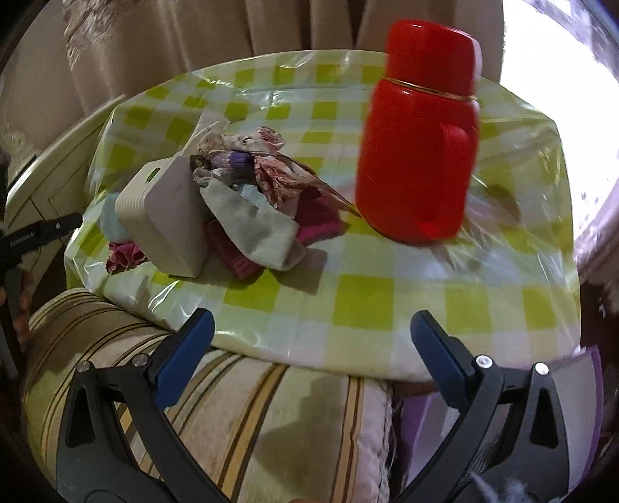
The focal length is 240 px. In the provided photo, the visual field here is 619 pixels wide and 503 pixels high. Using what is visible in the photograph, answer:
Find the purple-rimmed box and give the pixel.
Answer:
(588,391)

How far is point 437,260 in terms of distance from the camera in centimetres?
23.8

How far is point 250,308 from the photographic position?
220 millimetres

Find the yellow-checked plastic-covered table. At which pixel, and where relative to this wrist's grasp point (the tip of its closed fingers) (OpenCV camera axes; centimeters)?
(360, 306), offset (4.4, 2.4, 8.6)

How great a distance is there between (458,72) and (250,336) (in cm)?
29.6

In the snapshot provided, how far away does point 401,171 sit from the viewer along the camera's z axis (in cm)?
20.0

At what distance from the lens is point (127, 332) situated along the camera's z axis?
0.181m

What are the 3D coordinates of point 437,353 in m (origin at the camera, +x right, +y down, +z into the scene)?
(0.050, 0.044, 0.078)

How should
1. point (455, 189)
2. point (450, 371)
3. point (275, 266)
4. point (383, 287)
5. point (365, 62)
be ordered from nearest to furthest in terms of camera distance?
point (450, 371)
point (455, 189)
point (275, 266)
point (383, 287)
point (365, 62)

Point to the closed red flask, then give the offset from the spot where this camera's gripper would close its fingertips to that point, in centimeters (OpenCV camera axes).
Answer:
(420, 155), offset (9.0, -10.9, 4.9)

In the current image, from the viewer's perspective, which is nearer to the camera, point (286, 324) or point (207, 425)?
point (207, 425)

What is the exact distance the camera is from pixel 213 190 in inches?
8.07

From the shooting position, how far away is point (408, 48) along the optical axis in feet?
0.446

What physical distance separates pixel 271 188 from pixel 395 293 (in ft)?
0.545

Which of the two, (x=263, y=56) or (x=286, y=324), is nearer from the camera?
(x=286, y=324)

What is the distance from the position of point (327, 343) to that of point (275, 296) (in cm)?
6.9

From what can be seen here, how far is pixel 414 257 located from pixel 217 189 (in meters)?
0.213

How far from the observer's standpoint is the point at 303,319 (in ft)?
0.690

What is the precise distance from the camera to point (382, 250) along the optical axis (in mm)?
254

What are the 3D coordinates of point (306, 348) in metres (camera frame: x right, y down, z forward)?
(-0.005, 0.092, 0.193)
